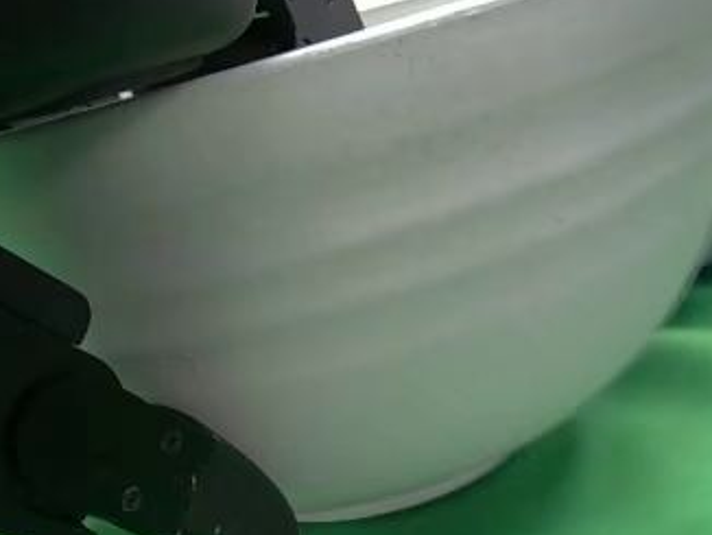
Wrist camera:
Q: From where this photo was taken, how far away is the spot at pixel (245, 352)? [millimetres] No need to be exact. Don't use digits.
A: one hundred nineteen millimetres
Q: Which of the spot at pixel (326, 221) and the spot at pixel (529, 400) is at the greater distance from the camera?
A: the spot at pixel (529, 400)
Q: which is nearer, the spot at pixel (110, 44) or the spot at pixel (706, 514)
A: the spot at pixel (110, 44)
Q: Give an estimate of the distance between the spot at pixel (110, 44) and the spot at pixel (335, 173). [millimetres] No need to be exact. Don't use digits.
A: thirty-three millimetres
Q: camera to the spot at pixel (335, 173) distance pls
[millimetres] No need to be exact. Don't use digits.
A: one hundred six millimetres
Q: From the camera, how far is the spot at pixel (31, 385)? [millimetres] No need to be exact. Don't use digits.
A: one hundred two millimetres
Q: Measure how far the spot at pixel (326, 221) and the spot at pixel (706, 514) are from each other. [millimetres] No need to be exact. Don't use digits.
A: ninety-five millimetres
